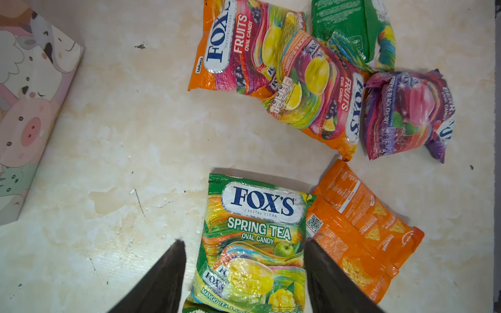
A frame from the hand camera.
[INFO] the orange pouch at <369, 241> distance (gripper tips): 215mm
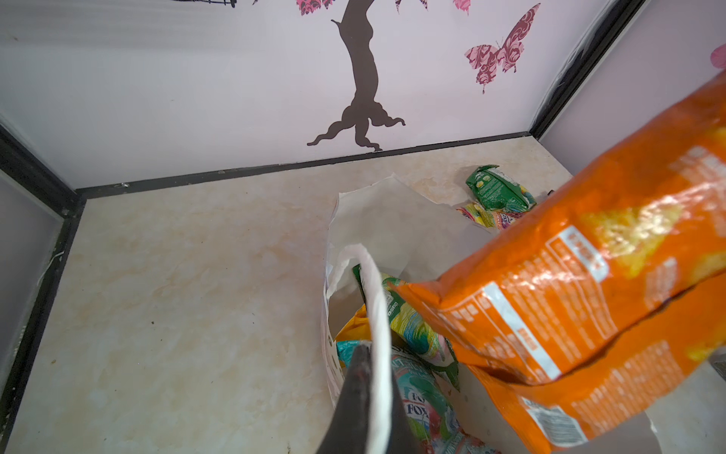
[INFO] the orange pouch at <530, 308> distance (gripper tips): 60mm
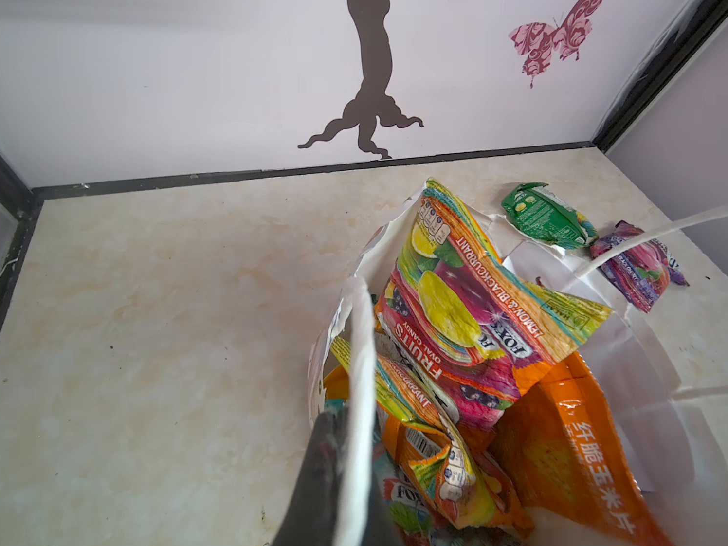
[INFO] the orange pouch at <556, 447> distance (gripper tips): 181mm
